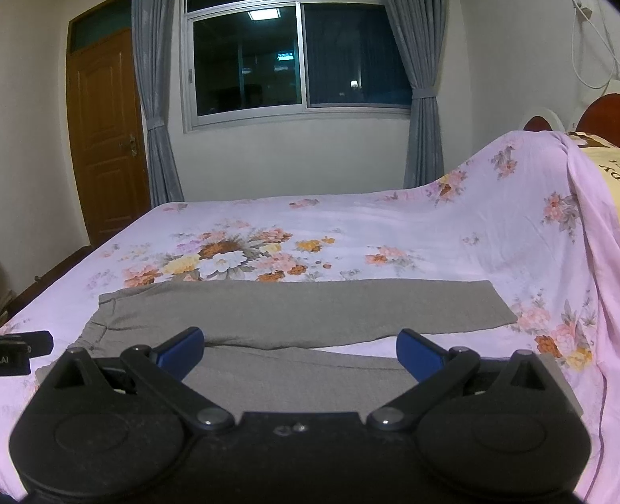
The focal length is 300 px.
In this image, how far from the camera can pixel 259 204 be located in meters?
1.311

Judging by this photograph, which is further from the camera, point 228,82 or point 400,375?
point 228,82

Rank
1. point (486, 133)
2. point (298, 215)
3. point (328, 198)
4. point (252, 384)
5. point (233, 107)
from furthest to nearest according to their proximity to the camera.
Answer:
point (233, 107)
point (486, 133)
point (328, 198)
point (298, 215)
point (252, 384)

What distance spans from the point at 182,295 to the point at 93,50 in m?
2.586

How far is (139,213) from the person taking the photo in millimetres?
2142

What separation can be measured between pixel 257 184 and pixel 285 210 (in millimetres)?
972

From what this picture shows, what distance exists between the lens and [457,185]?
91.2cm

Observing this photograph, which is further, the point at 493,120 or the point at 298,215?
the point at 493,120

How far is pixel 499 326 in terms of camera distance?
1.519ft

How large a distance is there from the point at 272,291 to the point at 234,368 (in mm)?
230

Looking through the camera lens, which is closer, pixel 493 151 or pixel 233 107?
pixel 493 151

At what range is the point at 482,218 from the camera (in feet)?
2.382

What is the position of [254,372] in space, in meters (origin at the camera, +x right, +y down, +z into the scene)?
(-0.081, 0.174, 0.403)

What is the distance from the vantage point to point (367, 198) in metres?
1.281

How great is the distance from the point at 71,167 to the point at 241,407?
2.836 metres

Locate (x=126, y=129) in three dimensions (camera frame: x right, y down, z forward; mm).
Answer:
(-1438, -986, 1878)

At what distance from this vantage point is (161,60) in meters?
1.589

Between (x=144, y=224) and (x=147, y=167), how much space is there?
115.8cm

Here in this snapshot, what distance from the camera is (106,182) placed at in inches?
80.84

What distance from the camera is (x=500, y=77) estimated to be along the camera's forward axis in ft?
4.278

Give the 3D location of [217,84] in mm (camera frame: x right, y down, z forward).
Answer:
(-672, -1239, 1873)

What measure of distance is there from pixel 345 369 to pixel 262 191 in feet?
6.016

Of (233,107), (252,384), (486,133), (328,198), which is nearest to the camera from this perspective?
(252,384)
